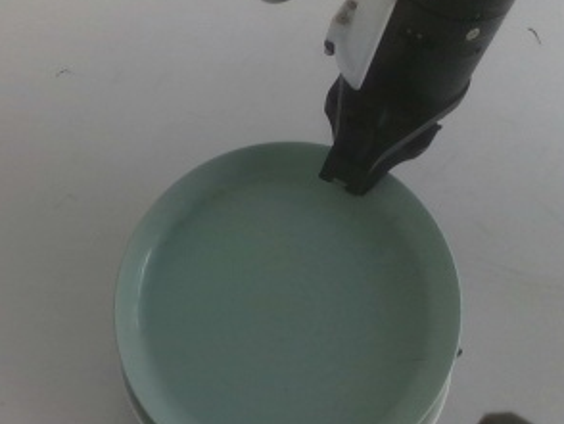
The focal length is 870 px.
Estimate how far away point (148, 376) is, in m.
0.443
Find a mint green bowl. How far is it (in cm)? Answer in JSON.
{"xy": [286, 298], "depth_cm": 45.9}
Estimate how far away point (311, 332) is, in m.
0.451
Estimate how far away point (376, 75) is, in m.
0.380
